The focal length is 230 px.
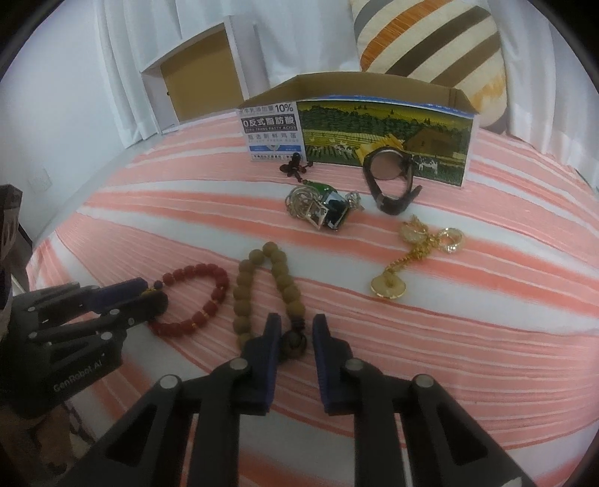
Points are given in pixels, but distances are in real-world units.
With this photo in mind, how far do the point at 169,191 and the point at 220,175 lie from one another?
0.083 meters

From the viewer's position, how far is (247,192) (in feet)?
0.787

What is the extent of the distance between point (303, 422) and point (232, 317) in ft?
0.257

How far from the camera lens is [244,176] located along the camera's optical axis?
26.8cm

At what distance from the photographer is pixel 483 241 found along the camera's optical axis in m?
0.147

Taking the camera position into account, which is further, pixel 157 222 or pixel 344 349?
pixel 157 222

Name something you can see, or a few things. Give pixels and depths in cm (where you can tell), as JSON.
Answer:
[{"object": "tan bead bracelet", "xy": [284, 277]}, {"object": "black watch", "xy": [389, 180], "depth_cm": 21.8}, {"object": "green stone", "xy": [321, 187]}, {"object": "dark beaded charm", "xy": [295, 165], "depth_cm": 25.2}, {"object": "open printed carton", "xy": [374, 138], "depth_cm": 20.4}]

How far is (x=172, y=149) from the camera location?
464mm

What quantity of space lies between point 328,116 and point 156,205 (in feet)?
0.809

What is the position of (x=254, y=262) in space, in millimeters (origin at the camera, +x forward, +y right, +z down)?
(166, -31, 3)

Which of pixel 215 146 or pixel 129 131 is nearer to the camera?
pixel 215 146

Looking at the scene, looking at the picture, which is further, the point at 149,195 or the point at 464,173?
the point at 149,195

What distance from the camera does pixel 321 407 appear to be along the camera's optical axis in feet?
0.318

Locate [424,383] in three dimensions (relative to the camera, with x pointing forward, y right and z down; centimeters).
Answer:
(6.0, 4.3, 4.2)

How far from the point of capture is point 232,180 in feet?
0.876

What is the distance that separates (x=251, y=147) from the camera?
280 millimetres

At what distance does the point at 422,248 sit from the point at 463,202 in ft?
0.312

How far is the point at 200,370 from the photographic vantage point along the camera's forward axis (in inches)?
4.64
